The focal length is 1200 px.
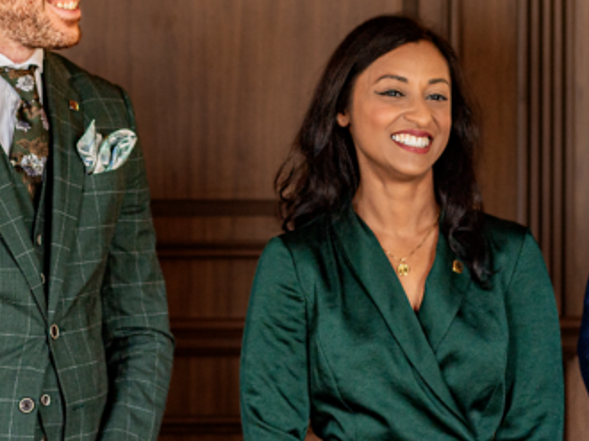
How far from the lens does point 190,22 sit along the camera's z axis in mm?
3356

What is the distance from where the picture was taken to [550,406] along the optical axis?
233 centimetres

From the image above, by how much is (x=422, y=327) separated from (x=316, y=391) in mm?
235

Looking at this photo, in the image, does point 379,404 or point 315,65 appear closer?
point 379,404

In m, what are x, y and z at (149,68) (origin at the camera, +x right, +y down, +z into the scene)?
(-0.41, -0.43, 3.36)

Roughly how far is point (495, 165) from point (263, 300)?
1297 mm

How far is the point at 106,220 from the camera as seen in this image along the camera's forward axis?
232 centimetres

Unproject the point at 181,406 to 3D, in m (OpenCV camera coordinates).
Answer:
(-0.32, 0.52, 3.43)

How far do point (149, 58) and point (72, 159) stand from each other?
1.13 metres

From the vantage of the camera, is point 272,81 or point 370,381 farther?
point 272,81

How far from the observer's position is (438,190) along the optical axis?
2.50 metres

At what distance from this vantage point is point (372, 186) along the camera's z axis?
244cm

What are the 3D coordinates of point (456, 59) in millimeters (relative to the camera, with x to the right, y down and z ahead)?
(339, -339, 2535)

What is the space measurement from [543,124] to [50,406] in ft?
5.83

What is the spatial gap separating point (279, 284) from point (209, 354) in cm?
115

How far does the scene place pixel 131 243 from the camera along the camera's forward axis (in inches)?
96.2

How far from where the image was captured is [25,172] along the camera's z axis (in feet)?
7.39

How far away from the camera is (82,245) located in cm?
228

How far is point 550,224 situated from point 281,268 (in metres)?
1.33

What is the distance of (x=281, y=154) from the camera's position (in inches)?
135

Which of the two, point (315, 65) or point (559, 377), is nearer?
point (559, 377)
